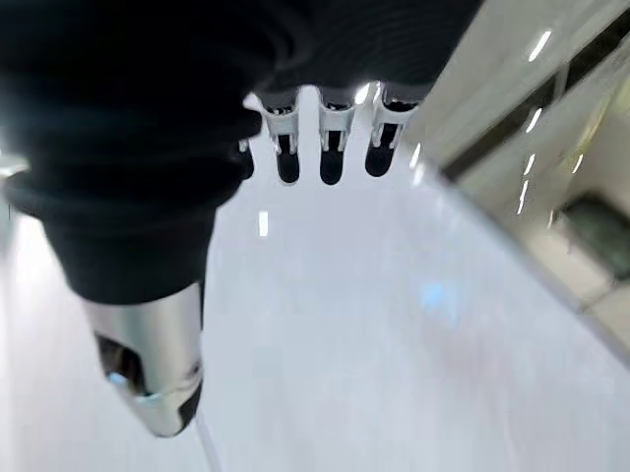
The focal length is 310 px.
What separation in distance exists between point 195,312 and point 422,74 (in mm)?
85

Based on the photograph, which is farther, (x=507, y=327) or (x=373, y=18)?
(x=507, y=327)

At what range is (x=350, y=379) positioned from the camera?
0.388 m

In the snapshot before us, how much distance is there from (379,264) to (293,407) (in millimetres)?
225

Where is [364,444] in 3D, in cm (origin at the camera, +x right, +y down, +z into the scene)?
(7.5, 22.4, 35.9)

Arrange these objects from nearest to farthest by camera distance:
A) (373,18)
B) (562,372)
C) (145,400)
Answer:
1. (373,18)
2. (145,400)
3. (562,372)

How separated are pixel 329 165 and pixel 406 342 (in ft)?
1.033

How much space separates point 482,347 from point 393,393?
136 mm

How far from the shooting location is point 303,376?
1.261 ft

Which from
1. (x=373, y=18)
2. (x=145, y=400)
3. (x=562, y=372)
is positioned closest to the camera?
(x=373, y=18)

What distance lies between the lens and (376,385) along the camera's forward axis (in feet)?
1.270

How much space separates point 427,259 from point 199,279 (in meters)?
0.433

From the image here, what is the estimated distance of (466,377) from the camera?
399 mm

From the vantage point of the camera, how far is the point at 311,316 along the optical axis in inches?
16.46

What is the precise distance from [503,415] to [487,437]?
3.3cm

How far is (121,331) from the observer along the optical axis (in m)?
0.080

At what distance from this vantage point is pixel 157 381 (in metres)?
0.090

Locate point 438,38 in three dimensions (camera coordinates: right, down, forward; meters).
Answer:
(0.029, -0.044, 0.065)

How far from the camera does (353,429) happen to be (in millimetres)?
365

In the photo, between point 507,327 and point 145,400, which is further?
point 507,327

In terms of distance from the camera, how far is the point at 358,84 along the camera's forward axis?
0.078 metres

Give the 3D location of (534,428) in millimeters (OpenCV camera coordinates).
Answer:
(274, 208, 363)

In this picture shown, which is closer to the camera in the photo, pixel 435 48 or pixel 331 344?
pixel 435 48
